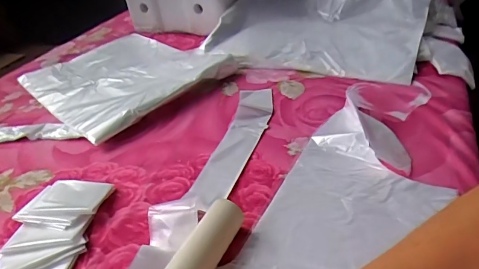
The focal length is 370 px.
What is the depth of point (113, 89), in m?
0.723
